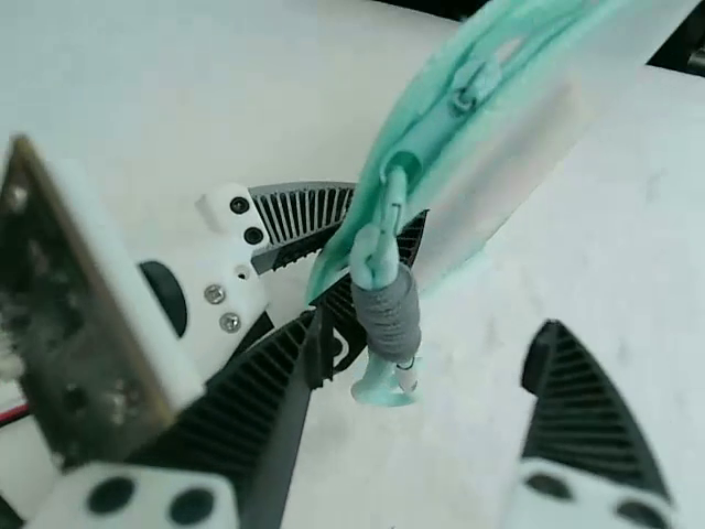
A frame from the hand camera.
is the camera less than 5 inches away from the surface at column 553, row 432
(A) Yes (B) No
A

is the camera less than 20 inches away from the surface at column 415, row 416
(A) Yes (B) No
A

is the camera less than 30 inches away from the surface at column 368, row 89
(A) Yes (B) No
A

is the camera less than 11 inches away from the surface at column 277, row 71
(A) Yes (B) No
B

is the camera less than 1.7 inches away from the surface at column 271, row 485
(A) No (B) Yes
A

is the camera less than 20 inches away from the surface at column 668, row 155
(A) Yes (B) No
A

